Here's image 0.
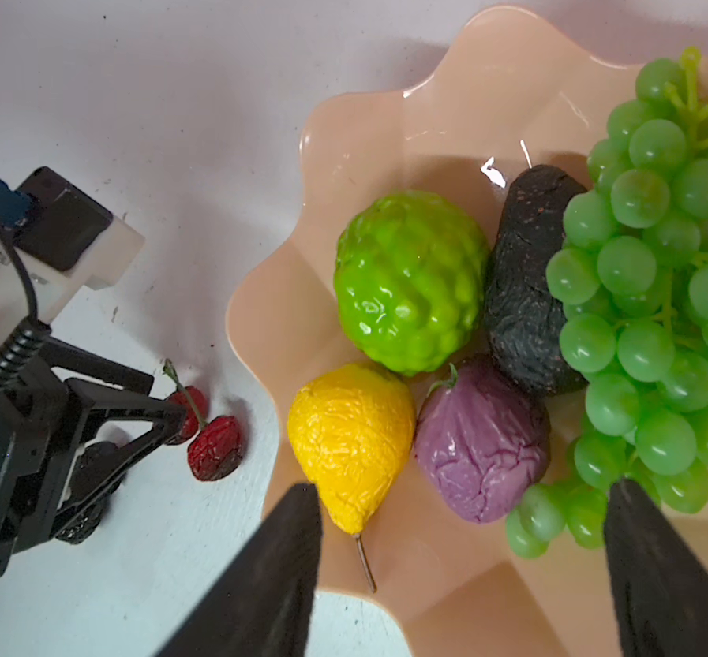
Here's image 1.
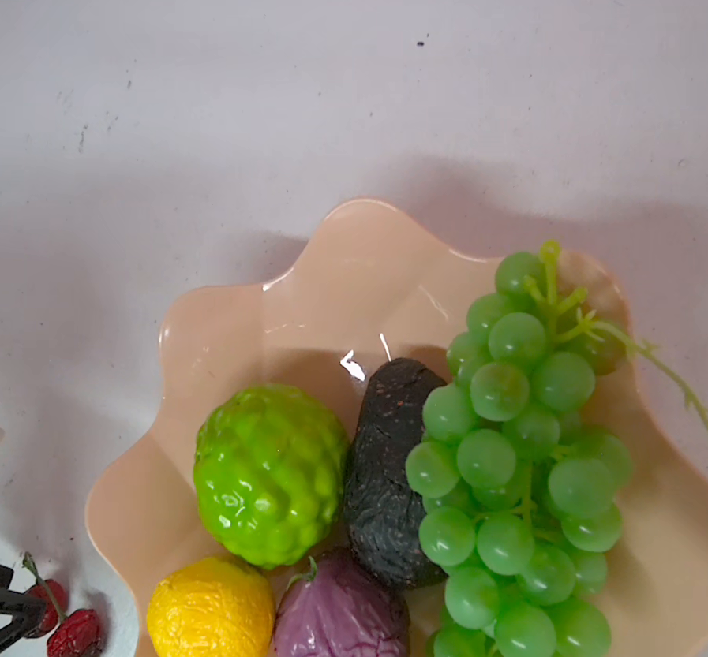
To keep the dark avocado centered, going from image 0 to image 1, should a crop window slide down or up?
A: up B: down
B: down
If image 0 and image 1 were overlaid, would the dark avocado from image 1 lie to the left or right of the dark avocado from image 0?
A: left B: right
A: left
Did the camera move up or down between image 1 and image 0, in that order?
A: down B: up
A: down
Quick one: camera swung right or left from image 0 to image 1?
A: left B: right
B: right
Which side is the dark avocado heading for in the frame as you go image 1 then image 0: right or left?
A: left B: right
B: right
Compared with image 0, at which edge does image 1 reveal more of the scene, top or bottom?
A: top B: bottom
A: top
